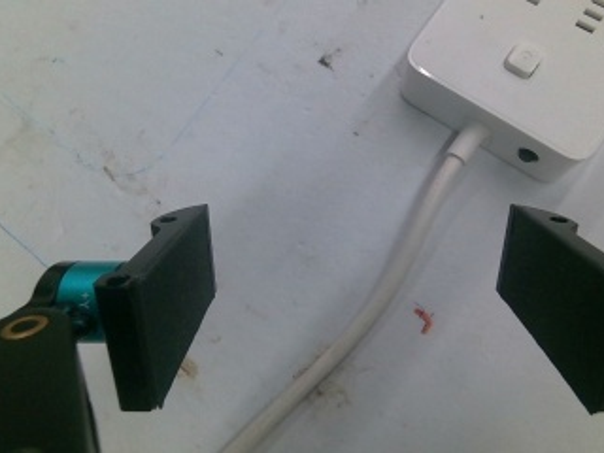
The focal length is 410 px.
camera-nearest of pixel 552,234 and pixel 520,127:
pixel 552,234
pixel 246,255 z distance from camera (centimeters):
19.8
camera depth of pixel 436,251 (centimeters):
18.4
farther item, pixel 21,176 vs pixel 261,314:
pixel 21,176
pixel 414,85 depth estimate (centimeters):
18.2
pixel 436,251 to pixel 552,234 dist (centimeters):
9.6
